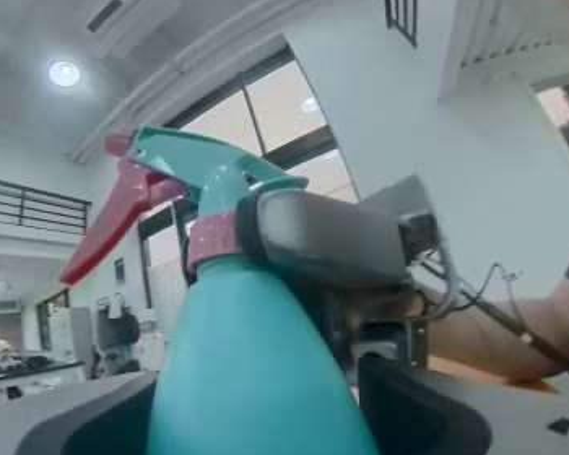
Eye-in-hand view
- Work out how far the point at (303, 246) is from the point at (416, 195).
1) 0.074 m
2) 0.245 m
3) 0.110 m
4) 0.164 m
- 3
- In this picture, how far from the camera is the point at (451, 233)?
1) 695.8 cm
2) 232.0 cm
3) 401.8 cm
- 2
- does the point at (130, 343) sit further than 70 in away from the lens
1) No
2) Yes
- 2
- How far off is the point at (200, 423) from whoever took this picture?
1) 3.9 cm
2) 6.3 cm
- 2
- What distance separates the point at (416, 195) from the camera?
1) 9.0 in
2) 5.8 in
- 2
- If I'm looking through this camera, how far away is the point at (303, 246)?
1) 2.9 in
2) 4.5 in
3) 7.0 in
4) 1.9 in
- 1
